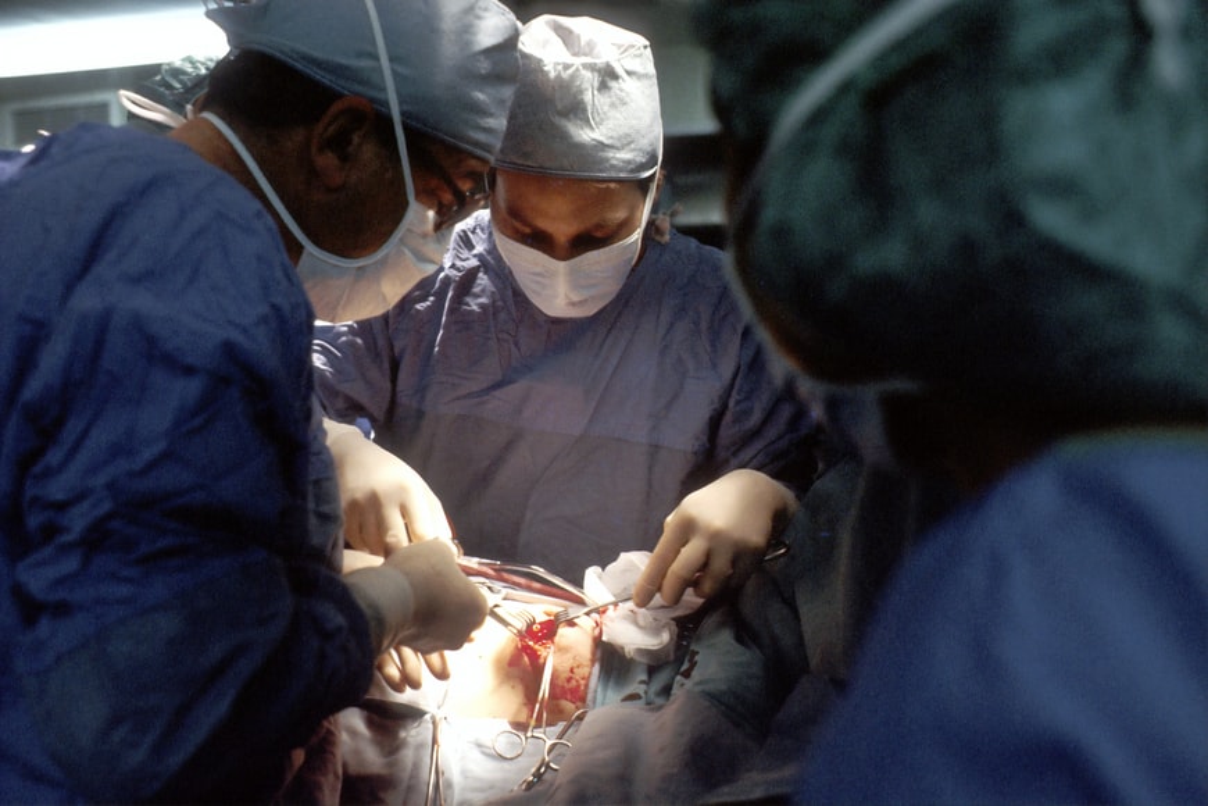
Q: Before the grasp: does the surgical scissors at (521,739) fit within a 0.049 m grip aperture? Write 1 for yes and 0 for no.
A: 0
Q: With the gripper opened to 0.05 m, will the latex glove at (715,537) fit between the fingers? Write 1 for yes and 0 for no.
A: 0
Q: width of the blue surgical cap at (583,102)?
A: about 0.20 m
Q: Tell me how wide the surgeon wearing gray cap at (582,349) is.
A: about 0.55 m
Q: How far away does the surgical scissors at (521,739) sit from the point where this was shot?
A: about 1.62 m
